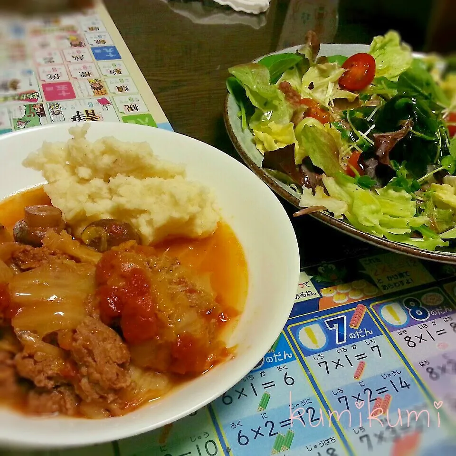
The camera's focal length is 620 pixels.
Comparing how far the tomato piece at x=139, y=319 and the sliced mushroom at x=108, y=234 are from the camera, the farther is the sliced mushroom.
Comparing how far the lettuce leaf at x=370, y=207 and the point at x=383, y=77 are from the camera, the farther is the point at x=383, y=77.
Comparing how far the mashed potato and the point at x=380, y=141 are from the camera, the farther is the point at x=380, y=141.
Comparing how far the point at x=142, y=97 and the point at x=391, y=231 are from the camera, the farther is the point at x=142, y=97.
A string stretched from the sliced mushroom at x=108, y=234 to the lettuce leaf at x=370, y=207 would measure 6.5 in.
The Euclidean distance from the tomato piece at x=139, y=319 to the mashed potato at x=123, y=187 measures 3.6 in.
